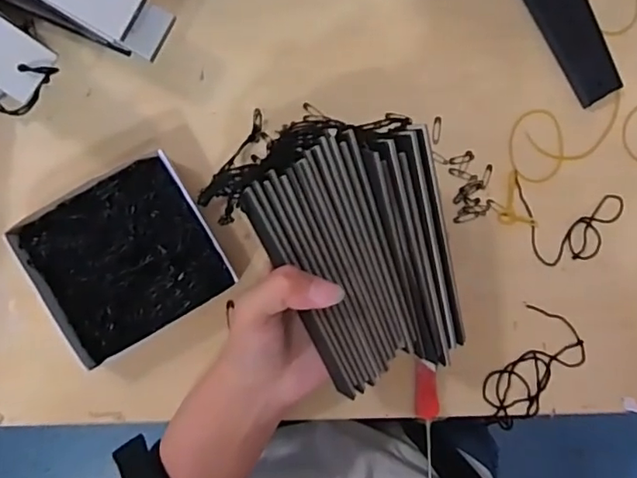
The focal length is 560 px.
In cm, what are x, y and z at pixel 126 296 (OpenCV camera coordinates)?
(-11.9, 3.6, 35.3)

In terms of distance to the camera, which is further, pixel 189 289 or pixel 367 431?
pixel 367 431

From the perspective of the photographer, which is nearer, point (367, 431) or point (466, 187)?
point (466, 187)

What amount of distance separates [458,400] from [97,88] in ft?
1.051

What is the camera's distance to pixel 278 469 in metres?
0.467

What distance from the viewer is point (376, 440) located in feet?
1.619

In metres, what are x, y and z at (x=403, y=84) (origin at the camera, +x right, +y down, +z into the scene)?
(0.059, -0.108, 0.386)

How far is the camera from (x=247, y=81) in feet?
1.240

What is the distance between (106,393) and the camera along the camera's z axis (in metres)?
0.357

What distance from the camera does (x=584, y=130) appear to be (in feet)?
1.316

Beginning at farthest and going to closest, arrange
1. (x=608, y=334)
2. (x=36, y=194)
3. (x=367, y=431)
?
1. (x=367, y=431)
2. (x=608, y=334)
3. (x=36, y=194)

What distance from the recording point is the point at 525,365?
390mm

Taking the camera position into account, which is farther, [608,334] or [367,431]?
[367,431]

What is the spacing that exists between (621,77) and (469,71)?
11.6 centimetres

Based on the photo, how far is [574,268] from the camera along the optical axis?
398 millimetres

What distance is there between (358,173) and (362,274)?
0.184 ft

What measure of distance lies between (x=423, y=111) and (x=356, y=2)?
88 millimetres

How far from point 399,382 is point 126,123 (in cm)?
25.1

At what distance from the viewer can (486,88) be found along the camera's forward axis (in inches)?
15.45

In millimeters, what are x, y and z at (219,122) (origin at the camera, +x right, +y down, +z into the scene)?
(-66, -78, 375)

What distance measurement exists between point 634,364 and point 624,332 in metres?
0.024

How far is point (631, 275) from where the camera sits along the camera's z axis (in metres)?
0.401

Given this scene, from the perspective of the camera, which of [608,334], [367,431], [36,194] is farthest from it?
[367,431]
